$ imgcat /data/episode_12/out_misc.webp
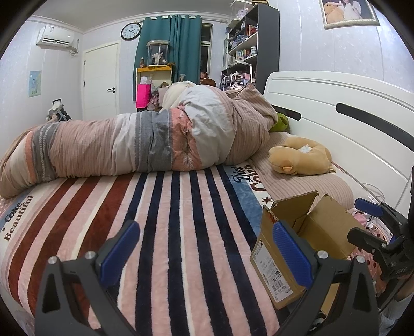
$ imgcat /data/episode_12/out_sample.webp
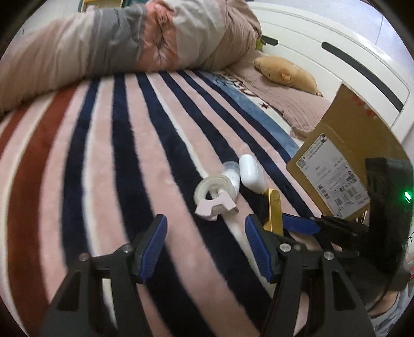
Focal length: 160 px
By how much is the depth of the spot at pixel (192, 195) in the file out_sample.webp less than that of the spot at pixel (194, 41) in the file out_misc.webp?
1987 mm
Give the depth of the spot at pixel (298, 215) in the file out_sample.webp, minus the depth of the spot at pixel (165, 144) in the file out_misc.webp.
-411 mm
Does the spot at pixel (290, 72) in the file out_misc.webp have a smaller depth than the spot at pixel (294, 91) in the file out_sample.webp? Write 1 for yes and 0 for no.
0
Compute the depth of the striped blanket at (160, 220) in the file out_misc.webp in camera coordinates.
about 425 mm
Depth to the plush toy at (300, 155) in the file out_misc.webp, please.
about 529 mm
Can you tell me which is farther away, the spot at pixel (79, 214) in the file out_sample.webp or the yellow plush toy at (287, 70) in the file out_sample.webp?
the yellow plush toy at (287, 70) in the file out_sample.webp
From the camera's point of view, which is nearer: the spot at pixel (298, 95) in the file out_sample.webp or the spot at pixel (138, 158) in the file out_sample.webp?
the spot at pixel (138, 158) in the file out_sample.webp
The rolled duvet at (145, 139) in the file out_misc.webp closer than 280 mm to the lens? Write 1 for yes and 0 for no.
0
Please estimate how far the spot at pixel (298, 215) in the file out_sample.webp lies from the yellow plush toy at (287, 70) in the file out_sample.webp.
about 452 mm
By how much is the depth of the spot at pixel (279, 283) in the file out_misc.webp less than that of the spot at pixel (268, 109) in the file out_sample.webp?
204 mm
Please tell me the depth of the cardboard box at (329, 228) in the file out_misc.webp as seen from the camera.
about 246 mm
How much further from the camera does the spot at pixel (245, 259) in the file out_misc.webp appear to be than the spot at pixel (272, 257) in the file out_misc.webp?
about 97 mm
